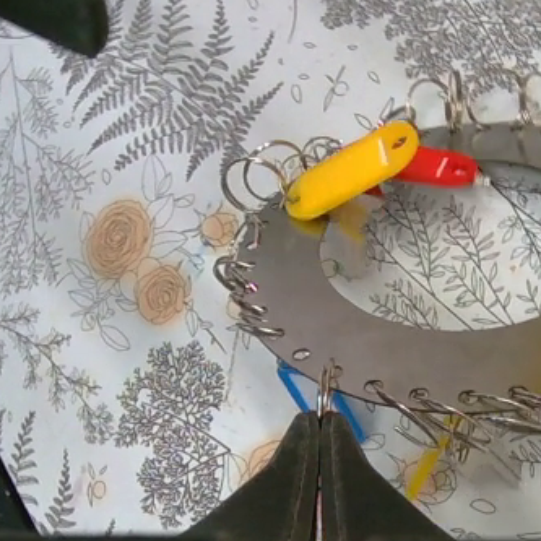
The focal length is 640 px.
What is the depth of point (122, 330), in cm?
29.1
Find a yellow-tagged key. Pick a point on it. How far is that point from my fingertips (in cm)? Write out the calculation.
Where the fingertips would meet: pixel (321, 427), depth ≈ 14.9 cm
Yellow-tagged key: pixel (379, 155), depth ≈ 19.5 cm
Ahead = object depth - fingertip depth = 19.5 - 14.9 = 4.6 cm
Right of the fingertips ≈ 1.7 cm
Down from the fingertips ≈ -7.7 cm
Distance = √(ahead² + right² + down²) = √(4.6² + 1.7² + (-7.7)²) = 9.1 cm
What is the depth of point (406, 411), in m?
0.153
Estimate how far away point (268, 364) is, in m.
0.258
